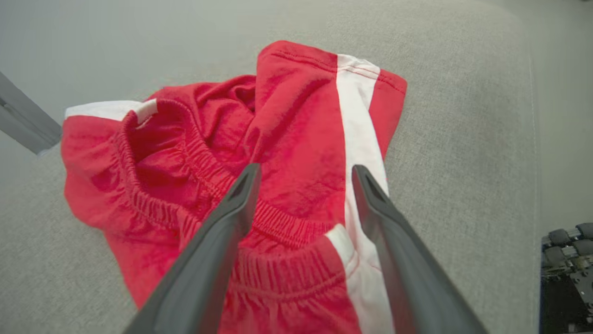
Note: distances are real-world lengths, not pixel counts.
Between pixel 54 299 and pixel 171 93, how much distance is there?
15.4 cm

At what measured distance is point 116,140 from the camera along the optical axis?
0.151 meters

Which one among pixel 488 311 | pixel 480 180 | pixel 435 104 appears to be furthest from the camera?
pixel 435 104

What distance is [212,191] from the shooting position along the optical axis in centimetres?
14.4

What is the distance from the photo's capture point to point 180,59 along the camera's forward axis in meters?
0.341

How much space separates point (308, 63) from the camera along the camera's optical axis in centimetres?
19.7

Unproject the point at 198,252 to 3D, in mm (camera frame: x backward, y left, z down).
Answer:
(-64, 28, 26)

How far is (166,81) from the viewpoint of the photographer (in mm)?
290

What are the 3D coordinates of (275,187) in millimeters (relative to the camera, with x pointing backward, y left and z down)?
(-151, 14, 19)

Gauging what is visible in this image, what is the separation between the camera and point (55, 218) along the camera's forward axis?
6.60 inches

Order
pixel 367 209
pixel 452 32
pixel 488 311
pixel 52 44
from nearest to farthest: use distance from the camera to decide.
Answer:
1. pixel 367 209
2. pixel 488 311
3. pixel 452 32
4. pixel 52 44

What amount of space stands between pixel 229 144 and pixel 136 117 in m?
0.067

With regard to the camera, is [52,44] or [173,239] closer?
[173,239]

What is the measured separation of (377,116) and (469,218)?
0.318 ft

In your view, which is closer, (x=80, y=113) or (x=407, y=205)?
(x=407, y=205)

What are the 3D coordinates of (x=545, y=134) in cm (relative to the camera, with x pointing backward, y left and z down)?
(-19.2, -22.2, -2.3)

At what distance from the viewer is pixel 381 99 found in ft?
0.648

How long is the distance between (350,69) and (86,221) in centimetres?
23.5

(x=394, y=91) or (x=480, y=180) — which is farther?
(x=394, y=91)

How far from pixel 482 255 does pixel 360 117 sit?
4.66 inches

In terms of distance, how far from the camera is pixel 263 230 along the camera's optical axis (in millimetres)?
129

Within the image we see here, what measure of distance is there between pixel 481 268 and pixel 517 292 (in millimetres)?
21

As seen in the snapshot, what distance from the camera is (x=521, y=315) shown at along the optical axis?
11.4cm
